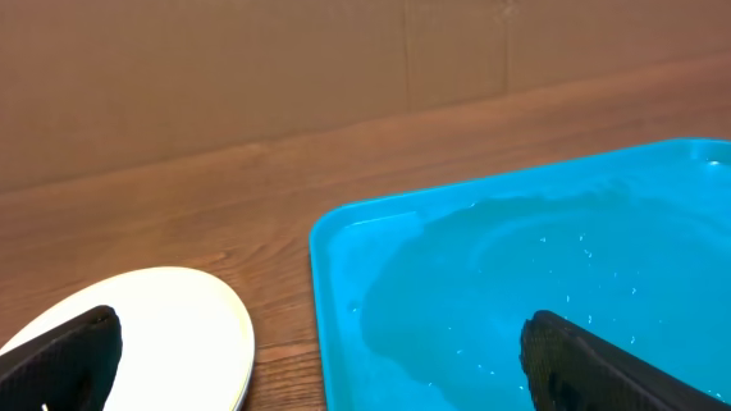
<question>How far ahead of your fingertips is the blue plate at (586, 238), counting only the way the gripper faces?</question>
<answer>20.6 cm.</answer>
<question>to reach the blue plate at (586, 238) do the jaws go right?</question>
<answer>Yes.</answer>
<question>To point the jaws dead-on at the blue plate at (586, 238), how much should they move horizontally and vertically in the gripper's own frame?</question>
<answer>Right: 21.1 cm / down: 11.4 cm.</answer>
